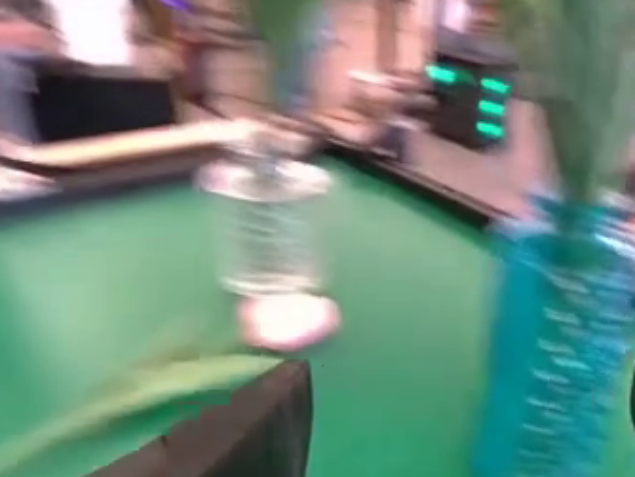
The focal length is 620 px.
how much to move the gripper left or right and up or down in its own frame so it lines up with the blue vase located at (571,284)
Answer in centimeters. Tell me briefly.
Go 4.8 cm right and 2.1 cm down.

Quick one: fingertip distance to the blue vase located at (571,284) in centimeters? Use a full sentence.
Measured from the fingertips, the blue vase located at (571,284) is 12.3 cm away.

